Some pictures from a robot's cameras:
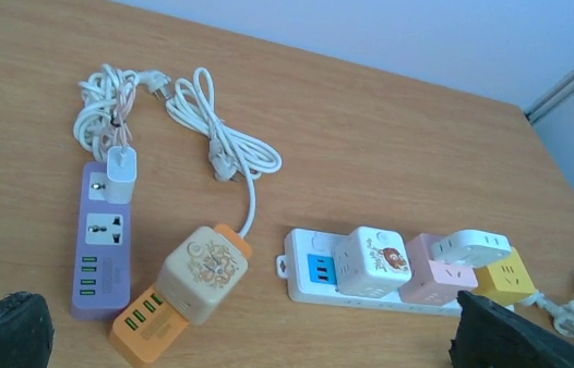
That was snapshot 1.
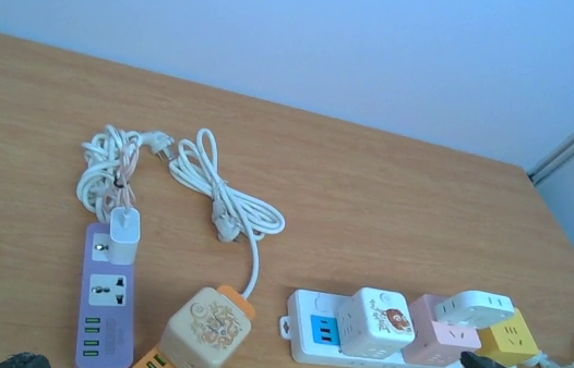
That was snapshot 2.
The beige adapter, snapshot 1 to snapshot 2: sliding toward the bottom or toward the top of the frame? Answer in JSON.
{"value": "toward the bottom"}
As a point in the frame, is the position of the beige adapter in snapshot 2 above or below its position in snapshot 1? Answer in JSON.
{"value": "below"}
